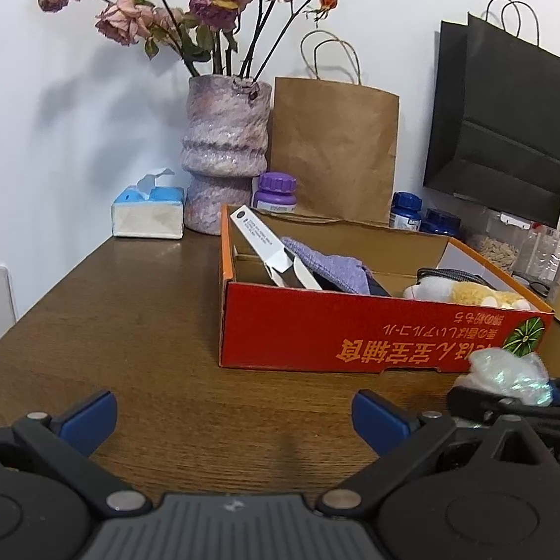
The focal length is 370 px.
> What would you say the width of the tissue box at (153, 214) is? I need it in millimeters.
Approximately 61 mm
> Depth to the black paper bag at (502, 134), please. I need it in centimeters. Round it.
Approximately 43 cm
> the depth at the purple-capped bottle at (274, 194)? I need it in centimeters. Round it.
Approximately 50 cm
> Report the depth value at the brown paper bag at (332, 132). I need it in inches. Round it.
Approximately 20 in
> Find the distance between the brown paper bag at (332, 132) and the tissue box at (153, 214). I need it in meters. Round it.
Approximately 0.29 m
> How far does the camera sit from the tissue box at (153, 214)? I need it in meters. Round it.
Approximately 0.49 m
